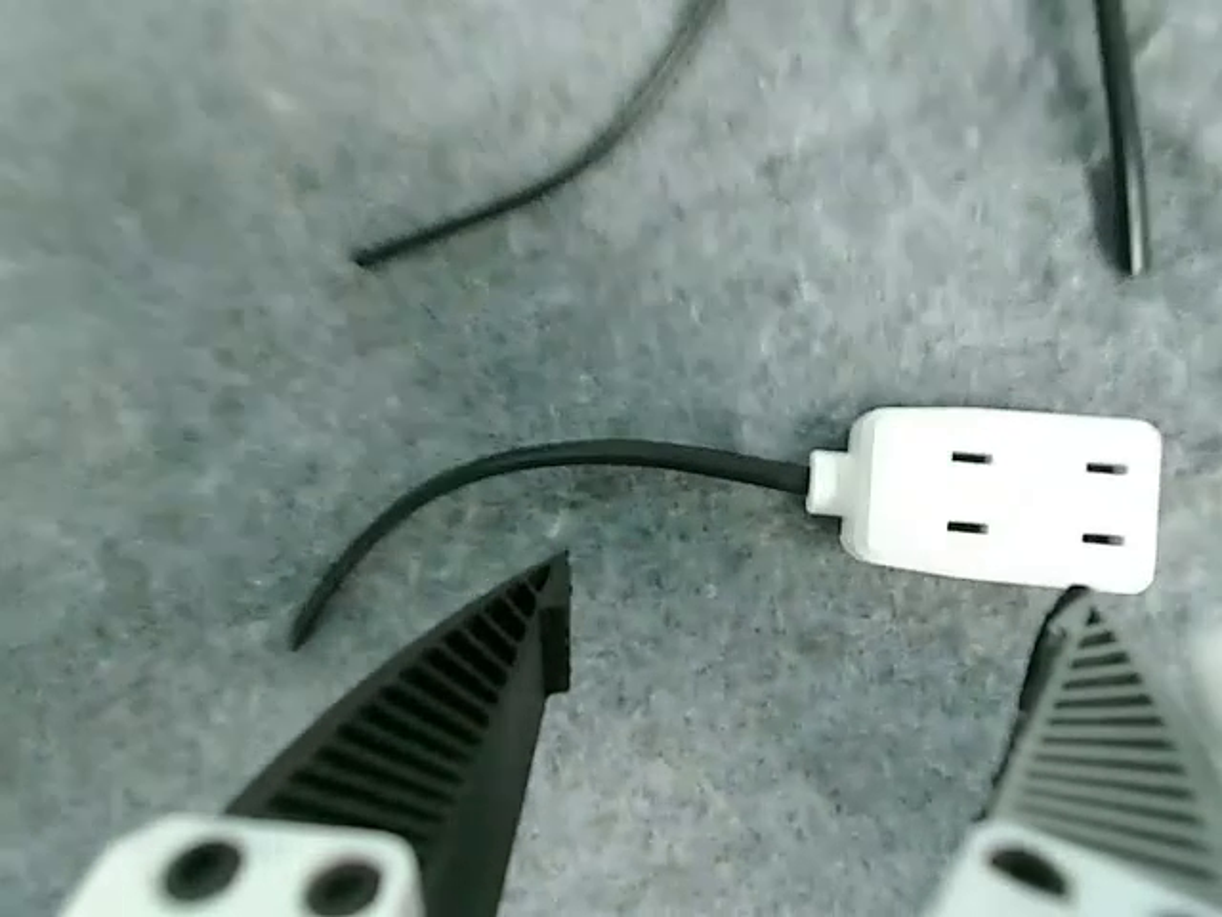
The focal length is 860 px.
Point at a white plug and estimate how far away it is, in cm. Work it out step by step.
Location: (1024, 497)
Endpoints: (978, 579), (990, 409)
Span in the image = √((990 - 978)² + (579 - 409)²) = 170 px
Actual span ≈ 2.9 cm
Depth = focal length · actual span / span in the image = 860 · 2.9 / 170 = 14.7 cm
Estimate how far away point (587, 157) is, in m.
0.176
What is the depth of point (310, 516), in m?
0.187
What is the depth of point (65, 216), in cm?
19.7
